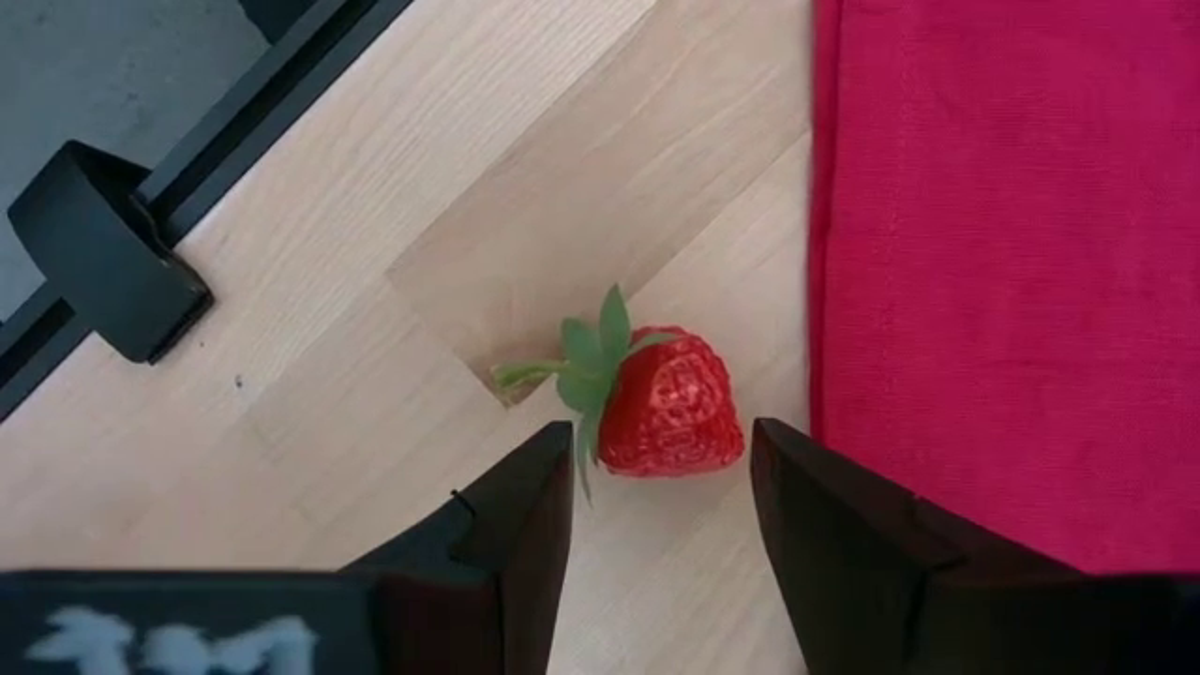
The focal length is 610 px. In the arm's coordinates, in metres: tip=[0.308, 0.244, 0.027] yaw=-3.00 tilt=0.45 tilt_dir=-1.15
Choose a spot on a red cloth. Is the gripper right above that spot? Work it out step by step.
Red cloth: pixel (1005, 261)
Where the gripper would land: (661, 443)
Gap right in the image ~ 0.072 m
Gap up in the image ~ 0.037 m
Image right, in the arm's axes = (cos(yaw), sin(yaw)) = (cos(-3.00), sin(-3.00)) = (-0.990, -0.141)
Image up, in the arm's axes = (-sin(yaw), cos(yaw)) = (0.141, -0.990)
Move = gap right * image right + gap up * image up = 0.072 * (-0.990, -0.141) + 0.037 * (0.141, -0.990) = (-0.066, -0.047) m
Goal = tip + move = (0.308, 0.244) + (-0.066, -0.047) = (0.242, 0.197) m
Distance to move = sqrt((-0.066)**2 + (-0.047)**2) = 0.081 m
Lined up (within 0.02 m)? 0.081 >= 0.02, so no
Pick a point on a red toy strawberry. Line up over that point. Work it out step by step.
Red toy strawberry: pixel (640, 385)
Where the gripper would land: (661, 443)
Gap right in the image ~ -0.005 m
Gap up in the image ~ 0.011 m
Image right, in the arm's axes = (cos(yaw), sin(yaw)) = (cos(-3.00), sin(-3.00)) = (-0.990, -0.141)
Image up, in the arm's axes = (-sin(yaw), cos(yaw)) = (0.141, -0.990)
Move = gap right * image right + gap up * image up = -0.005 * (-0.990, -0.141) + 0.011 * (0.141, -0.990) = (0.007, -0.010) m
Goal = tip + move = (0.308, 0.244) + (0.007, -0.010) = (0.315, 0.234) m
Distance to move = sqrt(0.007**2 + (-0.010)**2) = 0.012 m
Already lined up (within 0.02 m)? 0.012 < 0.02, so yes
